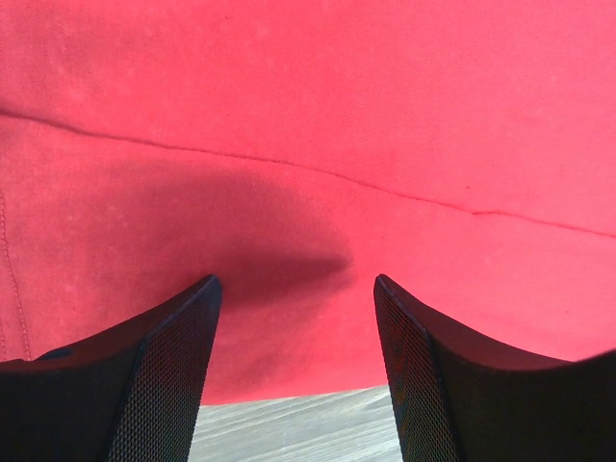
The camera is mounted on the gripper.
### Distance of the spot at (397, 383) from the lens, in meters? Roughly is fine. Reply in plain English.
The spot at (397, 383) appears at a camera distance of 0.11m.

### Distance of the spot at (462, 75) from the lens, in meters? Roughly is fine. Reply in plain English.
The spot at (462, 75) appears at a camera distance of 0.15m.

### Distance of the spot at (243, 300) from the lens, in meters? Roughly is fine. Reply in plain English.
The spot at (243, 300) appears at a camera distance of 0.16m.

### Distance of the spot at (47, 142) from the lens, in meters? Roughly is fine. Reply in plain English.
The spot at (47, 142) appears at a camera distance of 0.12m.

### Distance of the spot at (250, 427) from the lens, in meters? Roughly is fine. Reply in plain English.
The spot at (250, 427) appears at a camera distance of 0.19m.

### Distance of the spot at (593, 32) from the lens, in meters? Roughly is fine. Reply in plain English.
The spot at (593, 32) appears at a camera distance of 0.16m.

